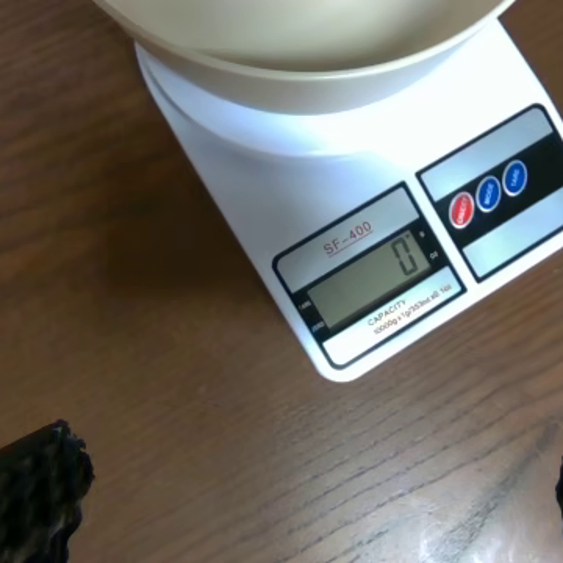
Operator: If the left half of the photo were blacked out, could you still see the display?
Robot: yes
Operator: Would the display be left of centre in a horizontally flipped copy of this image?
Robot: yes
